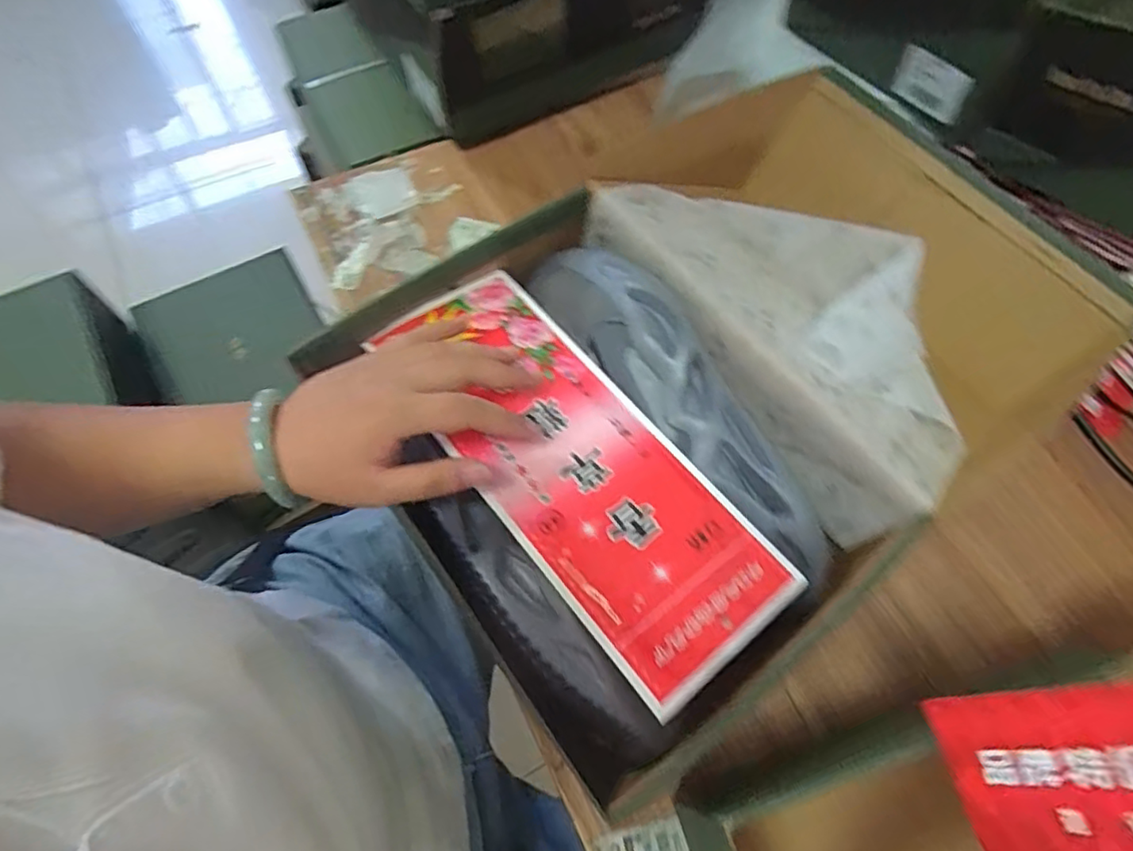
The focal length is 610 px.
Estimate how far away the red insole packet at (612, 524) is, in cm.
38.2
